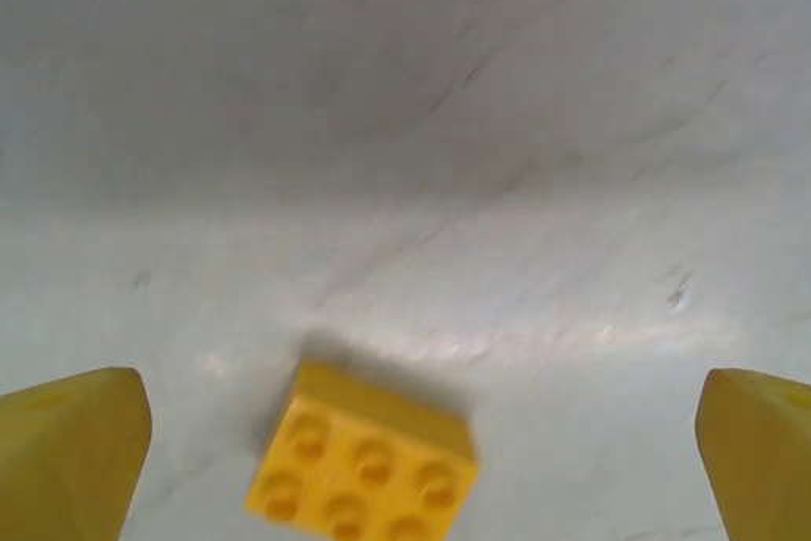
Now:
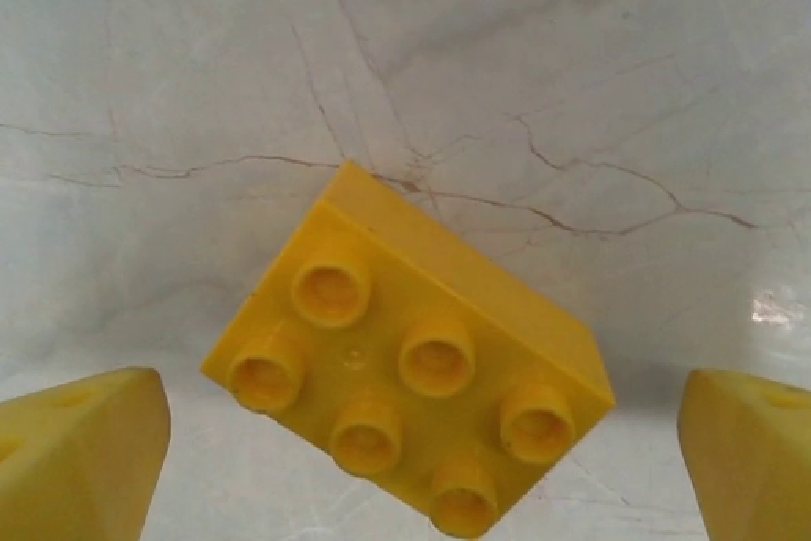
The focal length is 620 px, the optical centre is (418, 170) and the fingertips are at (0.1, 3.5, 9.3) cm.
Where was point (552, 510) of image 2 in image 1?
out of view
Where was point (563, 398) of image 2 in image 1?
[448, 481]
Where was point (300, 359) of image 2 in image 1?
[301, 490]
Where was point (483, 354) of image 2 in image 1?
[400, 465]
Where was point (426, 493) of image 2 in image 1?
out of view
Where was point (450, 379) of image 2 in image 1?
[385, 483]
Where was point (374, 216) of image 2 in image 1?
[330, 395]
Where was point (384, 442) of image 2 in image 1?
[355, 527]
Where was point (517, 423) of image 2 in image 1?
[426, 500]
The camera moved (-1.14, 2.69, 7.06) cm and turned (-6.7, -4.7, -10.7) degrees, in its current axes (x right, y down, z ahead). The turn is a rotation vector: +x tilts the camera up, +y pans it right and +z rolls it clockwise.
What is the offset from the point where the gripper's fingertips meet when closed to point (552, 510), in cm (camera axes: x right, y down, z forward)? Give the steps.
In image 1: out of view, so can't triangulate
Estimated depth ≈ 11.1 cm
Right of the camera = (x - centre x) × depth / focal length = (552 - 418) × 11.1 / 620 = 2.4 cm
Down from the camera = (y - centre y) × depth / focal length = (510 - 170) × 11.1 / 620 = 6.1 cm
From the fingertips = (right, down, depth) - fingertips = (2.4, 6.1, 11.1) - (0.1, 3.5, 9.3) = (2.3, 2.6, 1.8) cm
Would the fingertips close on that exact spot? no
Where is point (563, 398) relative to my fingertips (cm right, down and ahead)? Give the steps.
In image 1: (448, 481)
Lens distortion: small
Corrected for the turn = (448, 481) rotated by (6.7, 4.7, 10.7) degrees = (447, 401)
Shift in x = 447 - 563 = -116 px
Pixels from centre = 447 - 418 = 29 px
Depth = (focal length × move right - pixels from centre × move ahead) / shift = (620 × (-1.14) - 29 × 7.06) / (-116) = (-706.8 - 204.74) / (-116) = -911.54 / (-116) = 7.9 cm
Right of the camera = (x - centre x) × depth / focal length = (563 - 418) × 7.9 / 620 = 1.8 cm
Down from the camera = (y - centre y) × depth / focal length = (398 - 170) × 7.9 / 620 = 2.9 cm
From the fingertips = (right, down, depth) - fingertips = (1.8, 2.9, 7.9) - (0.1, 3.5, 9.3) = (1.7, -0.6, -1.4) cm
Would the fingertips close on that exact spot? maybe
